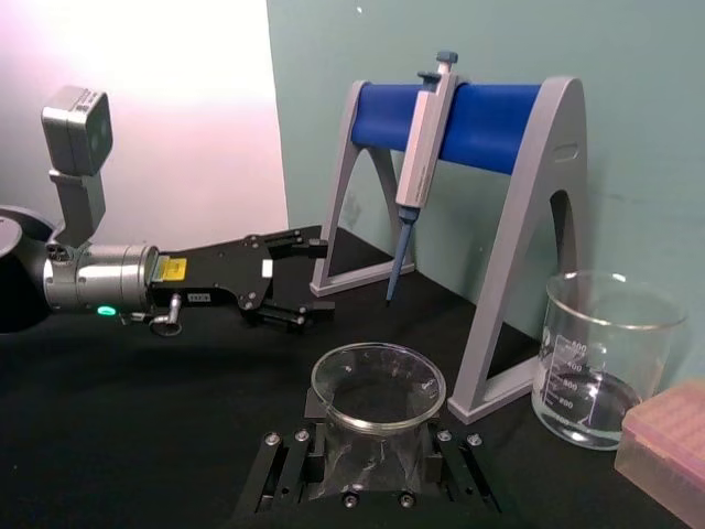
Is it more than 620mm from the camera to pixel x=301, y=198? Yes.
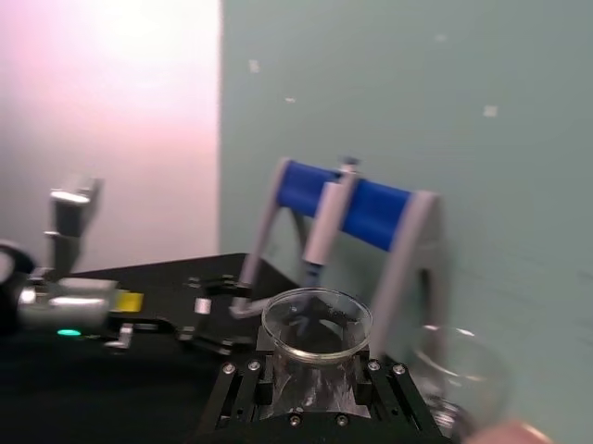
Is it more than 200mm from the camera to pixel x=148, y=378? Yes.
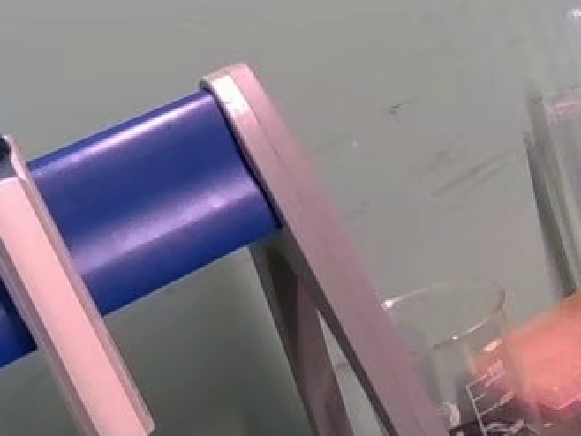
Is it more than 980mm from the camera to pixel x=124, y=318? No.
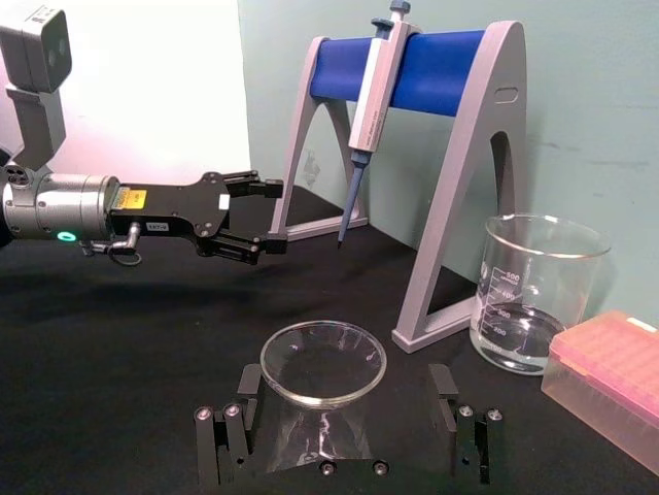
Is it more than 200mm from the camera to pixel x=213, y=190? Yes.
